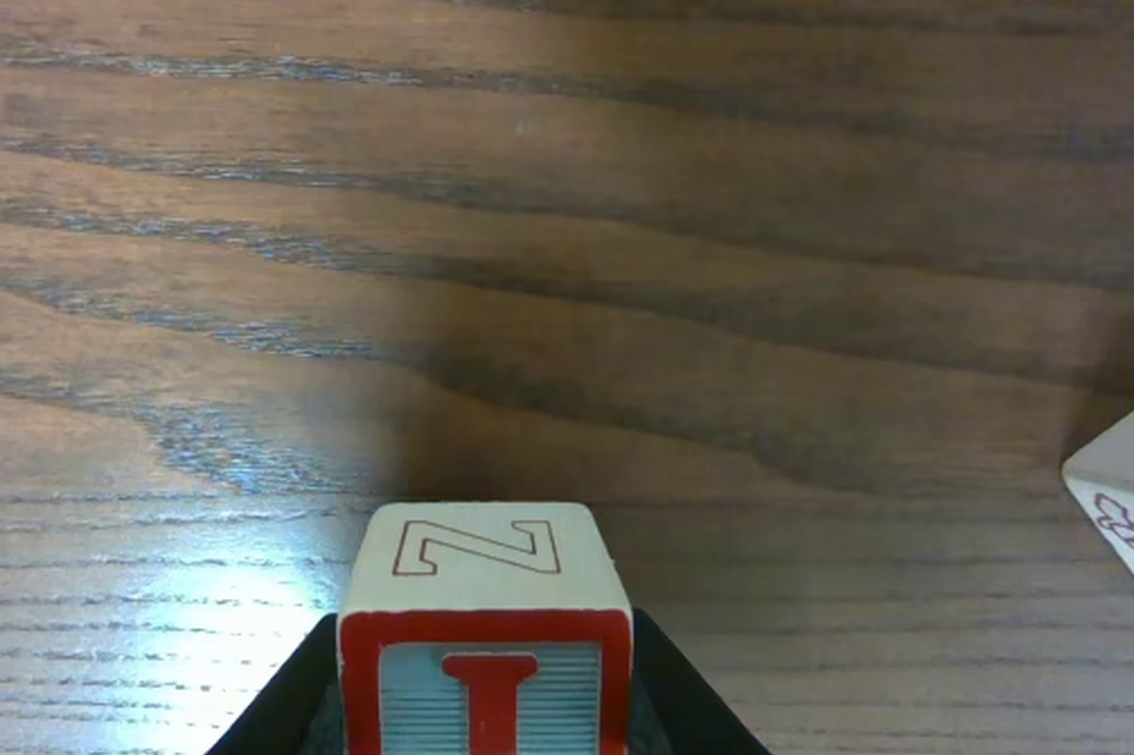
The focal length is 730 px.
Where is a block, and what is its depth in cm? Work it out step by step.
Location: (488, 607)
Opposite edges: (339, 656), (630, 656)
Size in pixels = 630 - 339 = 291 px
True size ≈ 2.9 cm
Depth = focal length · true size / size in pixels = 730 · 2.9 / 291 = 7.3 cm
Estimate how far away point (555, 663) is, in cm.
7.3
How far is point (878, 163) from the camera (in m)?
0.107
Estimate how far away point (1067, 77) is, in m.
0.105
